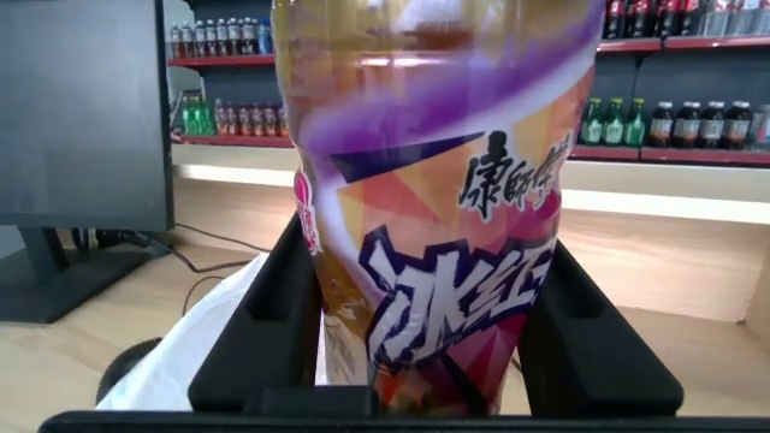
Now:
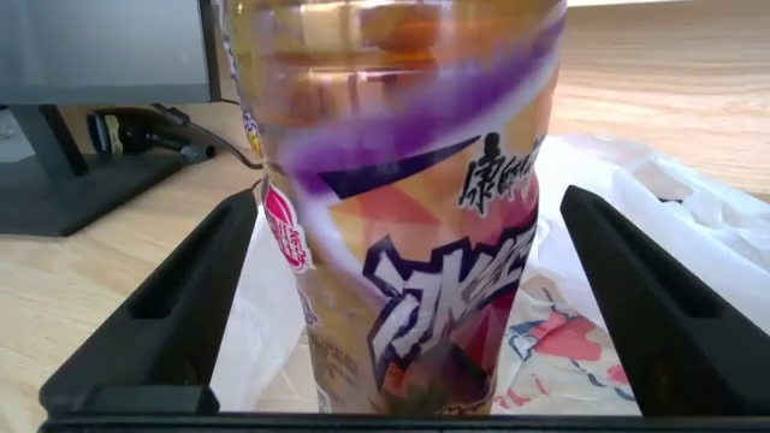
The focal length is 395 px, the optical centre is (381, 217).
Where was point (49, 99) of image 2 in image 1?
[49, 223]
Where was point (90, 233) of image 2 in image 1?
[69, 321]
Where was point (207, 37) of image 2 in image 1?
[168, 188]
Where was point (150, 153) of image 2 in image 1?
[121, 249]
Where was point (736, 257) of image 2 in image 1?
hidden
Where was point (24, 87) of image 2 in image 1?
[33, 213]
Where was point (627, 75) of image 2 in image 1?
hidden
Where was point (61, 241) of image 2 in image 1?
[47, 327]
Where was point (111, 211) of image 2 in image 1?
[86, 301]
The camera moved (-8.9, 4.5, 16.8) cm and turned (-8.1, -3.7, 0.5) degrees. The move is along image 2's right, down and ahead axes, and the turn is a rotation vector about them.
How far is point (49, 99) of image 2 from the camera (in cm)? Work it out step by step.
In image 1: (49, 223)
Lens distortion: small
Without the rotation = (49, 223) rotated by (8.1, 3.7, -0.5) degrees = (88, 171)
Shift in y = 171 - 99 = 72 px
Pixels from centre = 171 - 217 = -46 px
Depth = (focal length · move down - pixels from centre · move ahead) / shift = (395 · 4.5 - (-46) · 16.8) / 72 = (1777.5 - (-772.8)) / 72 = 2550.3 / 72 = 35.4 cm
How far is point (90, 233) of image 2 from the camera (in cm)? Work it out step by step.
In image 1: (69, 321)
Lens distortion: small
Without the rotation = (69, 321) rotated by (8.1, 3.7, -0.5) degrees = (116, 262)
Shift in y = 262 - 233 = 29 px
Pixels from centre = 262 - 217 = 45 px
Depth = (focal length · move down - pixels from centre · move ahead) / shift = (395 · 4.5 - 45 · 16.8) / 29 = (1777.5 - 756) / 29 = 1021.5 / 29 = 35.2 cm
